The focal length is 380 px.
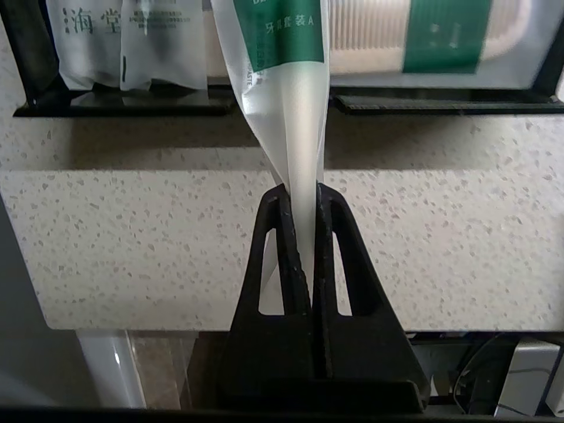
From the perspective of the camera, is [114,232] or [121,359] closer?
[114,232]

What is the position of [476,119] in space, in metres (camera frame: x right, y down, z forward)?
(0.099, -0.047, 0.198)

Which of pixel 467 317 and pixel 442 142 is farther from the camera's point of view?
pixel 467 317

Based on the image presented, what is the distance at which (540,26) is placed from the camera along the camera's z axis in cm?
14.1

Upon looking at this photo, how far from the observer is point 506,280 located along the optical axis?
241 millimetres

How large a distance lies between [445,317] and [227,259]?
14.9 cm

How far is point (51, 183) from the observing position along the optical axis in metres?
0.21

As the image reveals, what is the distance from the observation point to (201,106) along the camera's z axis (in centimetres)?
14.3

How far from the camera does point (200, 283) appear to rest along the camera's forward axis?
0.783 ft

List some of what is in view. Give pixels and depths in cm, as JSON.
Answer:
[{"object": "packet", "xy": [284, 117], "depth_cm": 12.1}]

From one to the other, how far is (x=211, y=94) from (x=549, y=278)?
23.0cm

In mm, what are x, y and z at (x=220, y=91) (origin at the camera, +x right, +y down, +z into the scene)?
(-27, -52, 165)

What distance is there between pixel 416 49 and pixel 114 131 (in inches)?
5.82

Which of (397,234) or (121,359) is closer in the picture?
(397,234)

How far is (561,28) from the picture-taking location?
0.14 metres

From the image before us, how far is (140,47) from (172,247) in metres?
0.12

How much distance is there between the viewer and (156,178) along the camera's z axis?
0.681 feet

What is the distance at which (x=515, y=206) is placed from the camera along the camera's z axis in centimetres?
21.9
